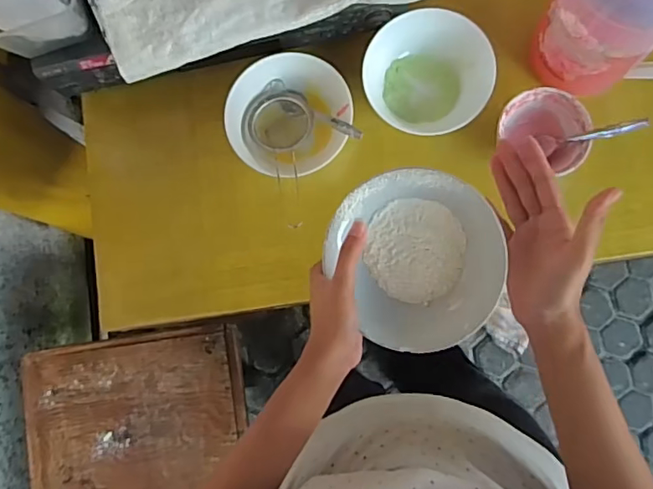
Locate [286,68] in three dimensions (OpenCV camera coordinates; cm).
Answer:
(-4.6, -20.5, 62.9)

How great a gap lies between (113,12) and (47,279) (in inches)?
33.43

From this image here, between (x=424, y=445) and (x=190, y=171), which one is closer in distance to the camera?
(x=424, y=445)

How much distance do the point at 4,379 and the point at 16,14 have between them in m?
0.725

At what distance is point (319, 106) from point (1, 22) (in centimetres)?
35.0

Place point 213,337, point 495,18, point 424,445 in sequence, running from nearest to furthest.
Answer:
point 424,445 → point 495,18 → point 213,337

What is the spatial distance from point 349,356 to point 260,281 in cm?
25.3

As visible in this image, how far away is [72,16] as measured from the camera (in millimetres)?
571

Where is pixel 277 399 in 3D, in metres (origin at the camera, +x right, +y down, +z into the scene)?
(-0.038, 0.121, 0.420)

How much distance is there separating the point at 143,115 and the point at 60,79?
0.097 m

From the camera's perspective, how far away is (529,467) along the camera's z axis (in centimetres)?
46.7

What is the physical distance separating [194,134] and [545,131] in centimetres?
42.2

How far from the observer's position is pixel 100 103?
0.669m

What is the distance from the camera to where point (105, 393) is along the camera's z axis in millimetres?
903

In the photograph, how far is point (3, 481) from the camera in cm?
98.0

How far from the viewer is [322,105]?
650mm

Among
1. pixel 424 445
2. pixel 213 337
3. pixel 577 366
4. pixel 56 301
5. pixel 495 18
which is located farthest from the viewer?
pixel 56 301

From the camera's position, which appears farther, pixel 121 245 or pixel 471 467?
pixel 121 245

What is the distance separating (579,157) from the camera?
1.892 ft

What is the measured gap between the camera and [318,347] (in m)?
0.417

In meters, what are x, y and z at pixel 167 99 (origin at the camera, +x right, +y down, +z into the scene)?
(-0.199, -0.181, 0.673)

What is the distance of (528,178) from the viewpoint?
44.6 centimetres

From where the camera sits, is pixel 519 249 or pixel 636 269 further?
pixel 636 269
